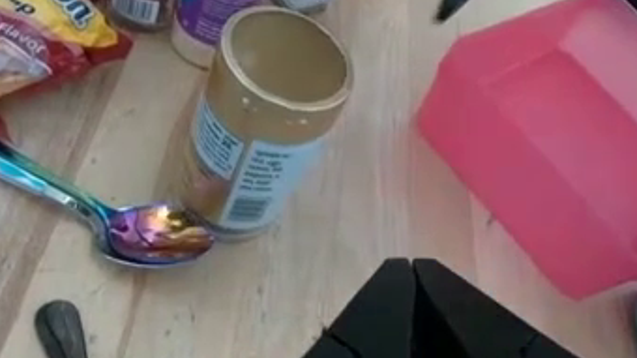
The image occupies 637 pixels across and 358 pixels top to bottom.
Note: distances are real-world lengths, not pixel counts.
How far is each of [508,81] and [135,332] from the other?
1.184ft

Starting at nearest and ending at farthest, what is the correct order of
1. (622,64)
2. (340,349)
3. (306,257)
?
(340,349) → (306,257) → (622,64)

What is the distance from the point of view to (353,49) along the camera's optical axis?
0.451 metres

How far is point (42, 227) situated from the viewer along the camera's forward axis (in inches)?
11.42

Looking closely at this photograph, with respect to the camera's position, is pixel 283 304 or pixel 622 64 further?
pixel 622 64

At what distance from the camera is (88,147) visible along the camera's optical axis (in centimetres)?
32.3

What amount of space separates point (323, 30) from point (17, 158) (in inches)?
6.27

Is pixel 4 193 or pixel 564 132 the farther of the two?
pixel 564 132

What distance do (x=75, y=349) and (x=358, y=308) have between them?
216mm

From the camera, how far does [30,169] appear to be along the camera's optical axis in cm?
29.6

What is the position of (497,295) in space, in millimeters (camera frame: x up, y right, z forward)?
(-71, 111, 368)

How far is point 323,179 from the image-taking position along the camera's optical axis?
0.370m

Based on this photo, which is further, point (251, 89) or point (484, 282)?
point (484, 282)

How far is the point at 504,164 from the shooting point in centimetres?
37.9

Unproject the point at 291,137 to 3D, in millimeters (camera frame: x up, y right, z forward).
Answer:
(17, -11, 252)

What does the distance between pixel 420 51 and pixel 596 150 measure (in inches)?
6.71

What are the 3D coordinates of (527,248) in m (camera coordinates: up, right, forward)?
(-0.046, 0.139, 0.394)

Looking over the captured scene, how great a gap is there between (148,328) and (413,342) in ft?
0.759

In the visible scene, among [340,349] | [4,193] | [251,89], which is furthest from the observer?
[4,193]

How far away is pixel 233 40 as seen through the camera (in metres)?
0.248

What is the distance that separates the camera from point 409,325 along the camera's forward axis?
0.077 metres

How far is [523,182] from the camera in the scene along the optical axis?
0.374 meters

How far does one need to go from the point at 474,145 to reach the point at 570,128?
0.153m
